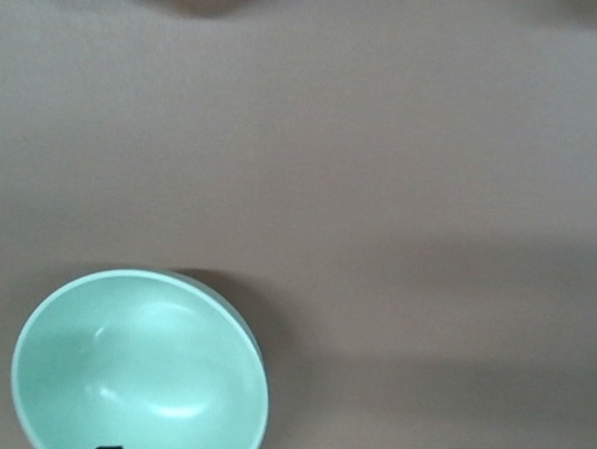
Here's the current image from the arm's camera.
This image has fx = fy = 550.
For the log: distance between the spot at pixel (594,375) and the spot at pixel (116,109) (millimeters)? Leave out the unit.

321

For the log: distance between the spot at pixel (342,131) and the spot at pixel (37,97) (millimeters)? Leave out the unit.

172

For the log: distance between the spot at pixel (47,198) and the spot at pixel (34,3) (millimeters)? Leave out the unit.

106

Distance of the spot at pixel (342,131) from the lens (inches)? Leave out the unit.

12.1

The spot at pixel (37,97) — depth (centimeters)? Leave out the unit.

32.2

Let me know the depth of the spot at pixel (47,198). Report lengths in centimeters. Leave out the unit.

33.1

